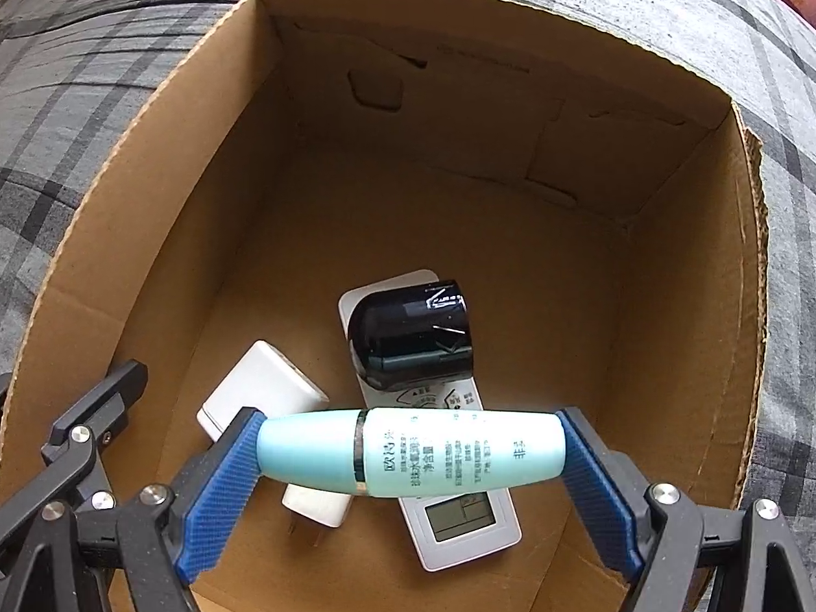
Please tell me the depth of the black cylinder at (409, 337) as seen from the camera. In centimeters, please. 13.6 cm or so.
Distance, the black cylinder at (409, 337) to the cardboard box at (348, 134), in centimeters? It's about 14.2 cm.
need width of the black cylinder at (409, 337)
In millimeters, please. 42 mm
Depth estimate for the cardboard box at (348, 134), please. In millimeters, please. It's roughly 218 mm from the lens.
